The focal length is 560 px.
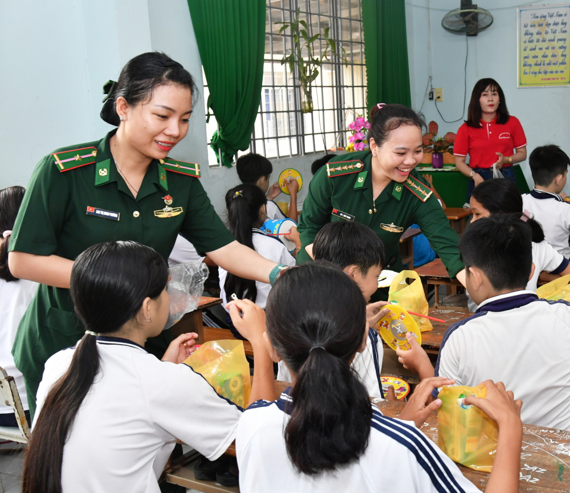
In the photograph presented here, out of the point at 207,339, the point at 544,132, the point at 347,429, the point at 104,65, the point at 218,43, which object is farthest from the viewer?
the point at 544,132

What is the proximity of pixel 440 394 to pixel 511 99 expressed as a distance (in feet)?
21.5

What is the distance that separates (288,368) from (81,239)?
0.87 m

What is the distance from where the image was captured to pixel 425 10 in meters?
7.25

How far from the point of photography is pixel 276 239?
303 cm

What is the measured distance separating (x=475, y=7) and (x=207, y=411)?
675cm

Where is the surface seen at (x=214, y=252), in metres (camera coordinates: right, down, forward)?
(-0.23, 0.02, 1.84)

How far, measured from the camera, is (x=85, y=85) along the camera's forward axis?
3945mm

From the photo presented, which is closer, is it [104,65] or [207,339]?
[207,339]

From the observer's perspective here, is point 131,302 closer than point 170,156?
Yes

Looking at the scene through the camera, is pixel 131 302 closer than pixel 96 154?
Yes

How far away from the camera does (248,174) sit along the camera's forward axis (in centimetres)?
429

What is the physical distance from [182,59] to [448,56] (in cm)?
407

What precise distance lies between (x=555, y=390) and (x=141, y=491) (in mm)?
1035

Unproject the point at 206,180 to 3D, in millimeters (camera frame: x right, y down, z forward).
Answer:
(-687, -570, 4871)

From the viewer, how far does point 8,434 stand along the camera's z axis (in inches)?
77.8

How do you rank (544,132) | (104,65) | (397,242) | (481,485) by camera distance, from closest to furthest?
(481,485), (397,242), (104,65), (544,132)

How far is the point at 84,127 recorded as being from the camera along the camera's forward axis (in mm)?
3953

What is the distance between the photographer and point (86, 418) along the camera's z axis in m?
1.12

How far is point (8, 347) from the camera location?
2219 mm

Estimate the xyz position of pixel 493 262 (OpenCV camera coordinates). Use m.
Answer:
(0.60, 0.05, 1.61)

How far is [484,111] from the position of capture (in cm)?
488

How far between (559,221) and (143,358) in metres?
2.85
